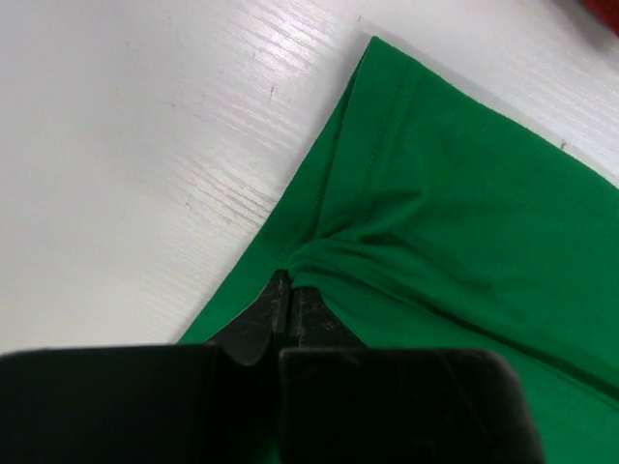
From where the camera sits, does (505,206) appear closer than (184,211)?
Yes

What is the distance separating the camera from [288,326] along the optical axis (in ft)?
0.31

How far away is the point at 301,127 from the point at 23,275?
16.2 cm

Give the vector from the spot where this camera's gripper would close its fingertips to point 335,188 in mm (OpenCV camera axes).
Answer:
(15, -36, 5)

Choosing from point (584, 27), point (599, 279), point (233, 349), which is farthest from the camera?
point (599, 279)

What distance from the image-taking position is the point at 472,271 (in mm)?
158

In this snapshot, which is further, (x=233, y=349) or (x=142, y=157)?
(x=142, y=157)

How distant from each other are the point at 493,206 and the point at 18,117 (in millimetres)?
203

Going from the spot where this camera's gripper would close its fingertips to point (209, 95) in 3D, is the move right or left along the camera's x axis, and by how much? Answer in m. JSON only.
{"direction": "left", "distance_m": 0.036}

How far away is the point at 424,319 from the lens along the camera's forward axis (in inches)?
6.63

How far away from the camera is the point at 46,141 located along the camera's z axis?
16.4 cm

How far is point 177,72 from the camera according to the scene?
0.15 metres

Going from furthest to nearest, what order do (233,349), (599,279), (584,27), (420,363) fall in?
(599,279), (584,27), (233,349), (420,363)

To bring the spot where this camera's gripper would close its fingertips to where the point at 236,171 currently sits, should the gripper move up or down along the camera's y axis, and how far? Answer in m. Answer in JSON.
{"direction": "up", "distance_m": 0.045}

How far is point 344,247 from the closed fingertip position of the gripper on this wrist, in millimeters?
25

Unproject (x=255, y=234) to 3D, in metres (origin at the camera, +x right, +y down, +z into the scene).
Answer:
(-0.026, -0.001, 0.173)

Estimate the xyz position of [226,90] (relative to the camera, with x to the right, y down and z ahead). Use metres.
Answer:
(-0.034, -0.059, 0.151)

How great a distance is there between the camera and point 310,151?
6.06 inches

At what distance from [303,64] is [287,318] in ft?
0.33

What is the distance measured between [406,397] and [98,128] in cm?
17.4

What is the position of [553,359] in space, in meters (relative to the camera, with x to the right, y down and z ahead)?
(0.108, 0.054, 0.167)

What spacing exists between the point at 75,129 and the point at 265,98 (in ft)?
0.28

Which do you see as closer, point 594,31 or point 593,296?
point 594,31

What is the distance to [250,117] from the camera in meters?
0.15

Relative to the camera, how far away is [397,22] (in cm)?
13.7

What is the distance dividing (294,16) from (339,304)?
0.386 feet

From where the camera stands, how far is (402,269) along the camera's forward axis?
161mm
